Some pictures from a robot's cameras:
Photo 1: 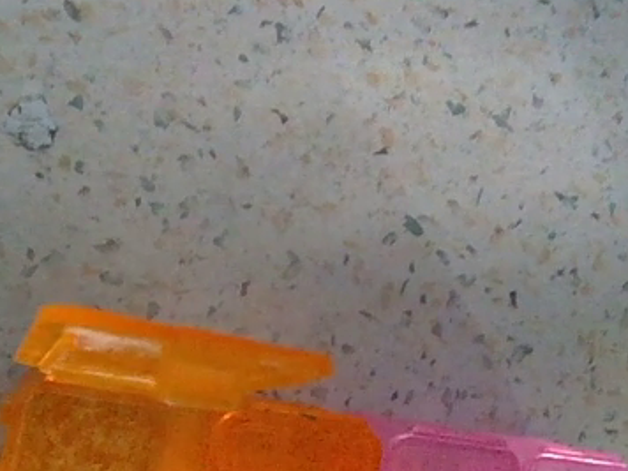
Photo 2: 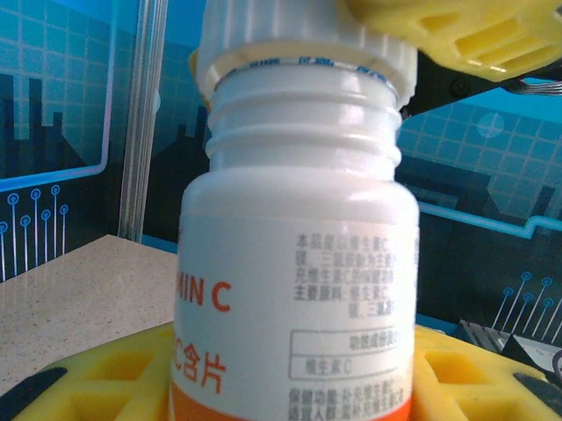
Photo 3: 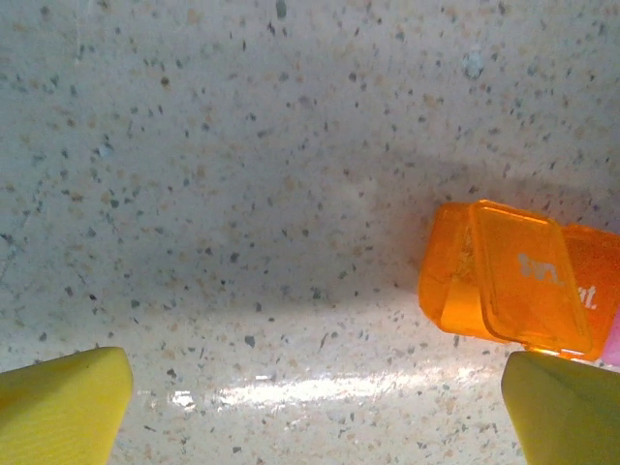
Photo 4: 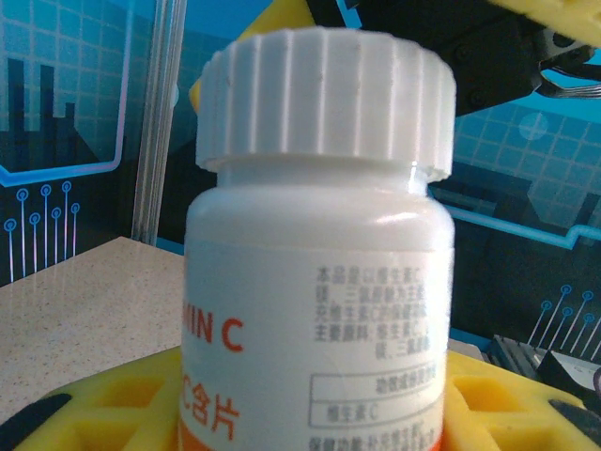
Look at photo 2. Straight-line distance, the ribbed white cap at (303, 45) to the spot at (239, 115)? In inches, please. Roughly 0.6 inches
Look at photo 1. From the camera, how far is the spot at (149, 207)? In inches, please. Roughly 4.6 inches
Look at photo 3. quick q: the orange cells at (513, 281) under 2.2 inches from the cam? No
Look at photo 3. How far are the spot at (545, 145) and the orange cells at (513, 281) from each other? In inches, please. Roughly 2.1 inches
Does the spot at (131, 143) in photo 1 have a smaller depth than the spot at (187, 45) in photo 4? Yes
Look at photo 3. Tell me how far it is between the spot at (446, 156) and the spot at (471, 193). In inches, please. Roughly 0.6 inches
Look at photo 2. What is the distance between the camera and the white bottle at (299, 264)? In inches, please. Roughly 2.0 inches
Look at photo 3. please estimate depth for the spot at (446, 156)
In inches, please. Roughly 4.9 inches
